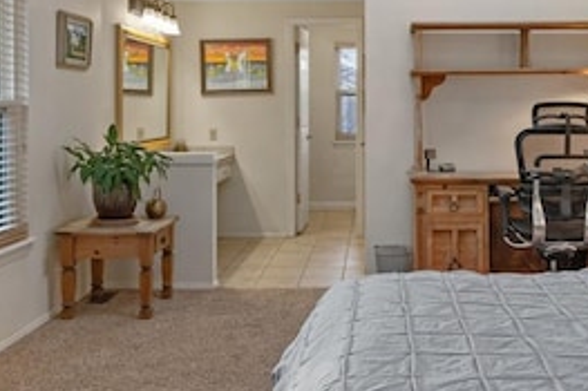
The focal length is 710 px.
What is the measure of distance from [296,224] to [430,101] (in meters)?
2.48

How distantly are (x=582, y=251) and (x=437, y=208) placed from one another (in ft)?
2.96

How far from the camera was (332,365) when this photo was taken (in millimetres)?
1419

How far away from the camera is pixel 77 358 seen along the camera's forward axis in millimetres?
3672

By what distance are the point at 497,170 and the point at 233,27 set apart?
3096mm

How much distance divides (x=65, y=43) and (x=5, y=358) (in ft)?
5.77

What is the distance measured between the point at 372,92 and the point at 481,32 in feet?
2.76

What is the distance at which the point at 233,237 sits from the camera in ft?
22.4

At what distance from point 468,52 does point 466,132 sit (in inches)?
21.5

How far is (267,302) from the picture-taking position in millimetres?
4556

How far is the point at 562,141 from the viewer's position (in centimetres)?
433

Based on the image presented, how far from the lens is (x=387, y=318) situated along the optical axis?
5.43 feet

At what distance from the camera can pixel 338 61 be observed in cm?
813

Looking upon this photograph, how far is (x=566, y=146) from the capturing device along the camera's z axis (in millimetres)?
3820

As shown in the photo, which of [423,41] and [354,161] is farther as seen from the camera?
[354,161]

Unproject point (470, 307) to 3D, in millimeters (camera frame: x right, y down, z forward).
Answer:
(433, 266, 1732)

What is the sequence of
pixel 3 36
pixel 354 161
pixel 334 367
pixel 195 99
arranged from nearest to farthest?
pixel 334 367 → pixel 3 36 → pixel 195 99 → pixel 354 161

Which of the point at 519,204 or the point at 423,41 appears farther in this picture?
the point at 423,41

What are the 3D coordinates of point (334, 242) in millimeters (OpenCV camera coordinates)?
(387, 401, 6500)

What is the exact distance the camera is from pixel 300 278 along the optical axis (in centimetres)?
522

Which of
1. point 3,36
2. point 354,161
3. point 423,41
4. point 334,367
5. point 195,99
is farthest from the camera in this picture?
point 354,161

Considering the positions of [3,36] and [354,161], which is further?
[354,161]

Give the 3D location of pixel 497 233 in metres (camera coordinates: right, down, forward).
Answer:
(1.30, 0.23, 4.47)
